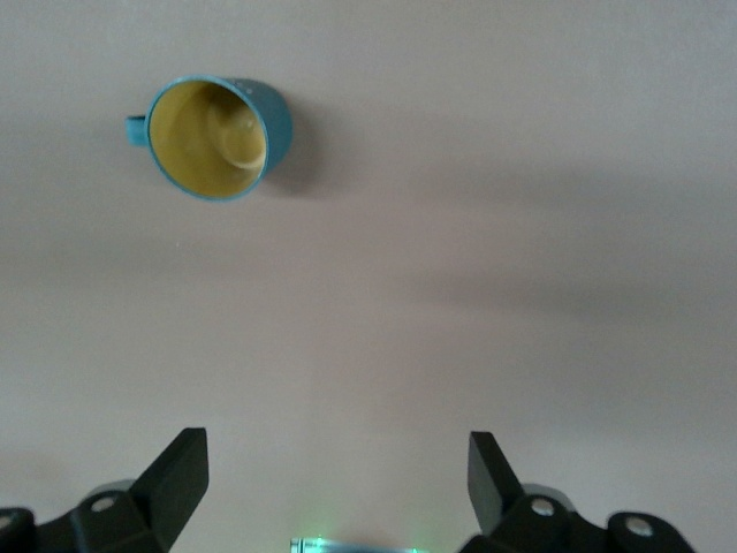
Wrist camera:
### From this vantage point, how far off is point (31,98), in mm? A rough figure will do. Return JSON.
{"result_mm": 380}

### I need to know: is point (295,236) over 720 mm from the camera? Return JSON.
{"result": false}

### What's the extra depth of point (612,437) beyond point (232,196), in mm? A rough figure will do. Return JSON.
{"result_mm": 173}

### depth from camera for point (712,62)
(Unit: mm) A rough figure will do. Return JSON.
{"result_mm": 340}

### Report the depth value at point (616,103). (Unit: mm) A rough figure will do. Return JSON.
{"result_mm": 355}

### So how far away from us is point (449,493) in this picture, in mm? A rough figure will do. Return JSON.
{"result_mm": 547}

